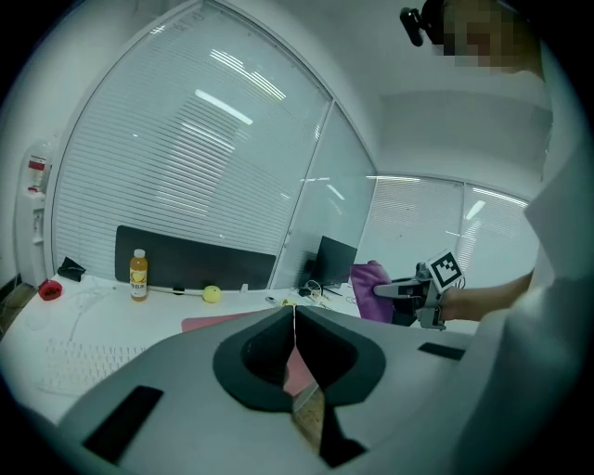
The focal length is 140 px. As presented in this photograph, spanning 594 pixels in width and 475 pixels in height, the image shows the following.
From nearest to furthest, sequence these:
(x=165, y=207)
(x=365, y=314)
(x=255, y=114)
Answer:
(x=365, y=314) < (x=165, y=207) < (x=255, y=114)

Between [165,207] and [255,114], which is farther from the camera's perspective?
[255,114]

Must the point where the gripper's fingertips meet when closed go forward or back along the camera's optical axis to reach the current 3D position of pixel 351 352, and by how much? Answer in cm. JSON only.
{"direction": "back", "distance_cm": 5.6}

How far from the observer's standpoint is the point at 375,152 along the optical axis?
5.311 feet

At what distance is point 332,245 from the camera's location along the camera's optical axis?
1035mm

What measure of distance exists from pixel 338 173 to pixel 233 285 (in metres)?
1.183

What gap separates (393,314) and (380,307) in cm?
3.6

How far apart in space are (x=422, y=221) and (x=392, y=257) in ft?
1.886

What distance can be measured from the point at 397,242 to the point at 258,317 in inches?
73.76

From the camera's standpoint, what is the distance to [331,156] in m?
1.043

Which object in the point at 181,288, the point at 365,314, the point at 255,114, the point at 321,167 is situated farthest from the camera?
the point at 321,167

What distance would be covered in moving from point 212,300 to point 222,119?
822 mm

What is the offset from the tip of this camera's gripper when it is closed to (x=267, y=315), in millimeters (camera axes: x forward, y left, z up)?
(-22, 27, 0)

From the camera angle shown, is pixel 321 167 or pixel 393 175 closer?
pixel 321 167

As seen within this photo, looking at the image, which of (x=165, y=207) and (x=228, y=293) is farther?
(x=228, y=293)

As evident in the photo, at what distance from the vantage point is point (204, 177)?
0.519m

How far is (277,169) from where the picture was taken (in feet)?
2.462

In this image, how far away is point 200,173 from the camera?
50.4cm

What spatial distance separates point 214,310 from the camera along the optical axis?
51.2 centimetres

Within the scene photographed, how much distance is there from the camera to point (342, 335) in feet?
0.206

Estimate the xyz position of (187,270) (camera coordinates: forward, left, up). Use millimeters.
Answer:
(521, 475, -141)

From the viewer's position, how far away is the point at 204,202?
0.548 meters

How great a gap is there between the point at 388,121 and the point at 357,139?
129.8 cm

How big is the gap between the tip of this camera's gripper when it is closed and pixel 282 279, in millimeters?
900

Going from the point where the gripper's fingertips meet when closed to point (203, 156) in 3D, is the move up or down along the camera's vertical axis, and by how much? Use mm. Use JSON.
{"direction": "up", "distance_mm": 406}

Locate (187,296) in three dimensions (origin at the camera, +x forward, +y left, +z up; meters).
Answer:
(0.509, 0.481, -0.259)

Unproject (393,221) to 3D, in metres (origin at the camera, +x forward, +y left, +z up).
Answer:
(1.548, -1.227, 0.215)
